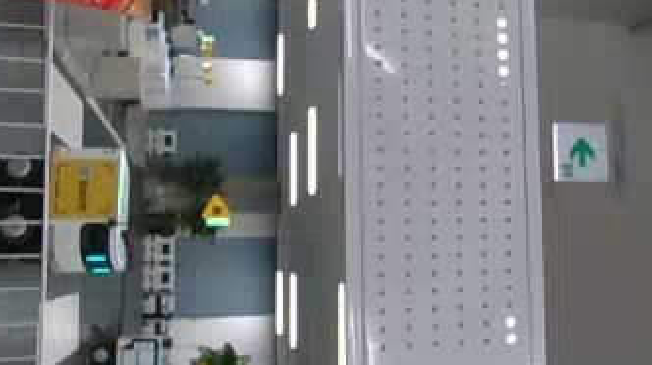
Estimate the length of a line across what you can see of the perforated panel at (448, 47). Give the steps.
Physical span ≈ 18.9 cm
Opposite edges: (344, 50), (534, 46)
Span in pixels = √((534 - 344)² + (50 - 46)²) = 190 px
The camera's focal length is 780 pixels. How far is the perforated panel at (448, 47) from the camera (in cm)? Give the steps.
Distance from the camera = focal length × physical span / span in pixels = 780 × 18.9 / 190 = 77.6 cm
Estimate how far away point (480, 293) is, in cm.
72.1
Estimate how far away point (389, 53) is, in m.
0.71
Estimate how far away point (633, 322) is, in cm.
277.3
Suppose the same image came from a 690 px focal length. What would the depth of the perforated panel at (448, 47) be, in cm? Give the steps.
Distance from the camera = focal length × physical span / span in pixels = 690 × 18.9 / 190 = 68.6 cm
